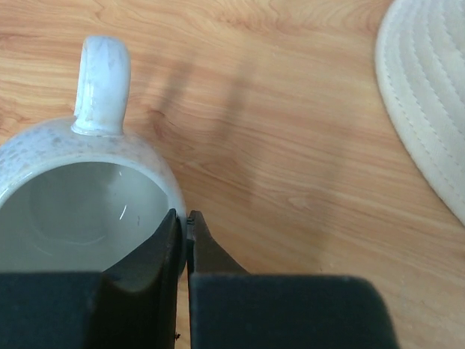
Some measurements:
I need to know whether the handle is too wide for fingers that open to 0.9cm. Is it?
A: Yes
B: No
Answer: A
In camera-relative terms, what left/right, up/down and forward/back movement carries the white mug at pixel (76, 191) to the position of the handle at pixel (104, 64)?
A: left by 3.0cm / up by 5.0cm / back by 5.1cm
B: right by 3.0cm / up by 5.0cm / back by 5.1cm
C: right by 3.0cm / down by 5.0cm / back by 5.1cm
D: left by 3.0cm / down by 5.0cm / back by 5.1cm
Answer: B
